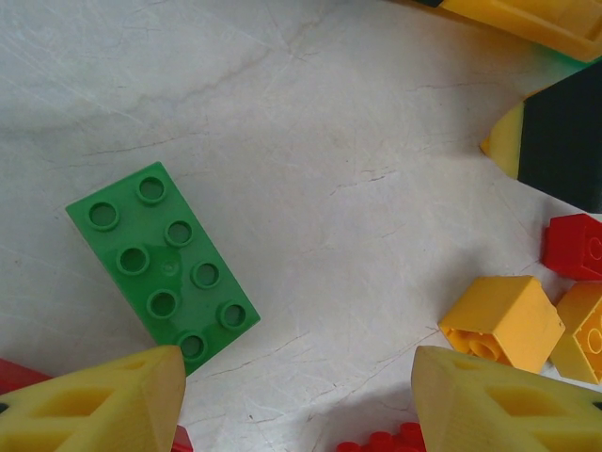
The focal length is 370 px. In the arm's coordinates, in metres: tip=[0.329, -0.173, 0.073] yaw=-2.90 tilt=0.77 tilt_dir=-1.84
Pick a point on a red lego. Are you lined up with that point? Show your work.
Red lego: pixel (574, 235)
Where the gripper would land if lowered vertically: (237, 345)
Gap right in the image: about 0.187 m
Gap up in the image: about 0.050 m
Image right, in the arm's axes = (cos(yaw), sin(yaw)) = (cos(-2.90), sin(-2.90)) = (-0.971, -0.239)
Image up, in the arm's axes = (-sin(yaw), cos(yaw)) = (0.239, -0.971)
Move = gap right * image right + gap up * image up = 0.187 * (-0.971, -0.239) + 0.050 * (0.239, -0.971) = (-0.170, -0.093) m
Goal = tip + move = (0.329, -0.173) + (-0.170, -0.093) = (0.159, -0.266) m
Distance to move = sqrt((-0.170)^2 + (-0.093)^2) = 0.194 m
Lined up (within 0.02 m)? 0.194 >= 0.02, so no
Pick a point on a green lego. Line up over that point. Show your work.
Green lego: pixel (138, 225)
Where the gripper would land if lowered vertically: (237, 345)
Gap right in the image: about -0.038 m
Gap up in the image: about 0.039 m
Image right, in the arm's axes = (cos(yaw), sin(yaw)) = (cos(-2.90), sin(-2.90)) = (-0.971, -0.239)
Image up, in the arm's axes = (-sin(yaw), cos(yaw)) = (0.239, -0.971)
Move = gap right * image right + gap up * image up = -0.038 * (-0.971, -0.239) + 0.039 * (0.239, -0.971) = (0.046, -0.029) m
Goal = tip + move = (0.329, -0.173) + (0.046, -0.029) = (0.375, -0.202) m
Distance to move = sqrt(0.046^2 + (-0.029)^2) = 0.054 m
Lined up already (within 0.02 m)? 0.054 >= 0.02, so no
